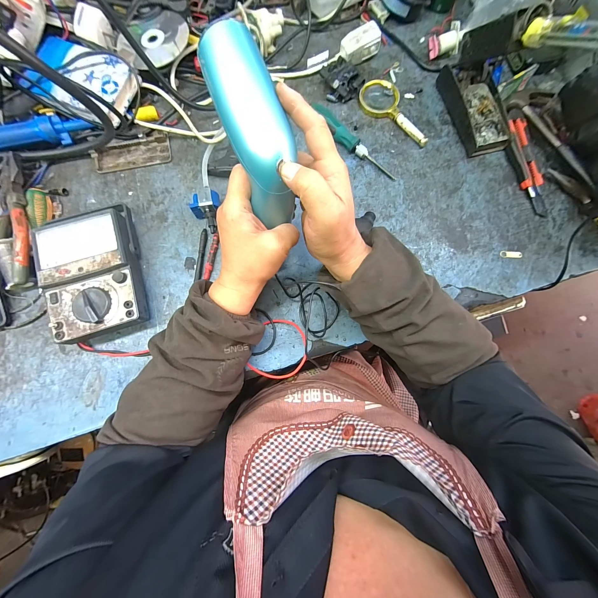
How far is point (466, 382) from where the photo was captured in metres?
0.294

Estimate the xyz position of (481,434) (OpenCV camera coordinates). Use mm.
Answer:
(182, 136, 253)

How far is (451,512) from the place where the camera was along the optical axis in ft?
0.619

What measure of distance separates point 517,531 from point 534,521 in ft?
0.049

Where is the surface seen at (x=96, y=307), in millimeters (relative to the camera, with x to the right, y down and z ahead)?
(-263, 11, 328)

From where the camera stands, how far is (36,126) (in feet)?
1.233

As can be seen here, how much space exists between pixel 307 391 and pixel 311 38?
0.632 metres

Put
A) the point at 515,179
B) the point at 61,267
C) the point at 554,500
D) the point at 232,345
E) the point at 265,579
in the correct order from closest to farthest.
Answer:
the point at 265,579 < the point at 554,500 < the point at 232,345 < the point at 61,267 < the point at 515,179

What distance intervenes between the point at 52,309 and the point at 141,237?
149 millimetres

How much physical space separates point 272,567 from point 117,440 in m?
0.199

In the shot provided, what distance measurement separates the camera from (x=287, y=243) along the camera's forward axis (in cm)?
26.9

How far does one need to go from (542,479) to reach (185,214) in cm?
51.1

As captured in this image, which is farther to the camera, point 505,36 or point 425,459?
point 505,36

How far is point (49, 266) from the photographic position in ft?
1.114

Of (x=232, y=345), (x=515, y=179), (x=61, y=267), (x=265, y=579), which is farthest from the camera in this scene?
(x=515, y=179)

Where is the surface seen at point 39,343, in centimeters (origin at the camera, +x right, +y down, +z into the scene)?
(-37.2, 6.3, 36.3)

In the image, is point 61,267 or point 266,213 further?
point 61,267

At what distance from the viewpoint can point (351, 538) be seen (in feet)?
0.603

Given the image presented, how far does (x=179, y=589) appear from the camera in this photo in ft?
0.491

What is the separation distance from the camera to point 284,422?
28.9cm

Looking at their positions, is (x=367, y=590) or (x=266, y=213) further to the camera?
(x=266, y=213)

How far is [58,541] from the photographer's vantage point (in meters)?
0.177

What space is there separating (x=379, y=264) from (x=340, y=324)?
0.134m
